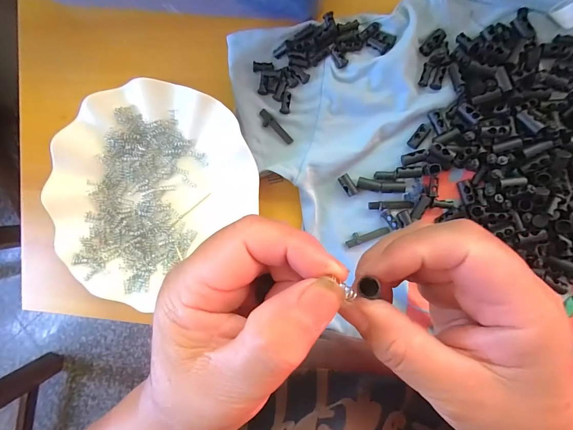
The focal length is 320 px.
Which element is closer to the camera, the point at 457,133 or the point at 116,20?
the point at 457,133

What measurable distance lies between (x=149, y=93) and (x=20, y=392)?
1.032 meters

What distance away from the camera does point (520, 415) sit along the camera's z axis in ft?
0.383

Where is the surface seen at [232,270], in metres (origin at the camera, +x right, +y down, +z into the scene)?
(-0.020, 0.020, 0.115)

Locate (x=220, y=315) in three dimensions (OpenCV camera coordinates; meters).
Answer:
(-0.026, 0.039, 0.123)

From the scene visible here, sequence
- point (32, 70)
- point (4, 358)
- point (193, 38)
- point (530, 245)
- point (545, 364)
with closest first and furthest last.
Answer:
point (545, 364)
point (530, 245)
point (32, 70)
point (193, 38)
point (4, 358)

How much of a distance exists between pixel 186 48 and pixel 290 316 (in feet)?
1.400

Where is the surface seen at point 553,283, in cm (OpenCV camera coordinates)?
(19.4, 5.0, 22.9)

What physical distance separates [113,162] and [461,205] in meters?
0.289

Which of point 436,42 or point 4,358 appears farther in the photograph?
point 4,358

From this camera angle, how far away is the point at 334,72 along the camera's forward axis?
9.79 inches

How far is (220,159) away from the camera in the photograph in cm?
26.0

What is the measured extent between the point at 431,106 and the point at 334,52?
0.281 ft

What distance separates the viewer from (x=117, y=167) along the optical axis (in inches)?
10.91

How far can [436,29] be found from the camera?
234 millimetres

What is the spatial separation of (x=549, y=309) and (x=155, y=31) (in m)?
0.463

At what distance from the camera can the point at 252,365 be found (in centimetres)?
10.7

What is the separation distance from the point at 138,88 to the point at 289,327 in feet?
0.784

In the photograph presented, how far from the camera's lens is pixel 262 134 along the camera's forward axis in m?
0.263

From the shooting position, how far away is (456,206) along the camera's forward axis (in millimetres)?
241

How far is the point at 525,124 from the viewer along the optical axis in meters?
0.222

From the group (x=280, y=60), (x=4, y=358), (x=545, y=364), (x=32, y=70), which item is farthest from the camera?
(x=4, y=358)

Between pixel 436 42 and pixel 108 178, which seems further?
pixel 108 178
